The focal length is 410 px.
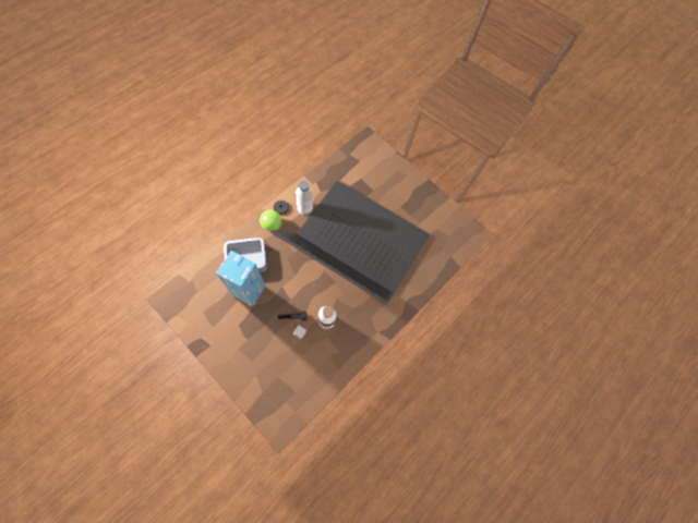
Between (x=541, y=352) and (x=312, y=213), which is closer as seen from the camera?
(x=312, y=213)

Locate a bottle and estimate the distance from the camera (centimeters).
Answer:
[304, 198], 121.5 centimeters

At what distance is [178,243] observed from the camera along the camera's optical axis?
81.58 inches

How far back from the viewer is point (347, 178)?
137.4cm

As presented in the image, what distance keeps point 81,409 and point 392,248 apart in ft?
5.054

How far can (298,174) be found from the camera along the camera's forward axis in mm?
2258

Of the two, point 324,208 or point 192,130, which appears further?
point 192,130

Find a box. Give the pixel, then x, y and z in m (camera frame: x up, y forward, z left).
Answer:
[241, 278], at (-0.042, 1.022, 0.267)

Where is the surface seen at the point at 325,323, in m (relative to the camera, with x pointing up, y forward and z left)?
(-0.168, 1.123, 0.064)

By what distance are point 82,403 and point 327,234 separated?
1391 mm

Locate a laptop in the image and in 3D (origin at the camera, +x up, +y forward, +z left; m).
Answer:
(359, 241), at (0.063, 1.282, -0.032)

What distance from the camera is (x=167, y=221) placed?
2.110 m

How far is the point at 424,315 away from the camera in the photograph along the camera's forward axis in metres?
2.026

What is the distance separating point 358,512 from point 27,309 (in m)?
1.746

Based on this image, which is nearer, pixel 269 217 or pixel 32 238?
pixel 269 217

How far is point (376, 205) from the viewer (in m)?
1.331

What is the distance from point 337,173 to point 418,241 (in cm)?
35.4

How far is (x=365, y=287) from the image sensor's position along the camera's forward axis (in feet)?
3.412

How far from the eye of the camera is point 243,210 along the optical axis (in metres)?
2.160

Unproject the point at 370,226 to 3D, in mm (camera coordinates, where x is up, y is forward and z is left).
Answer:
(112, 1304, -67)
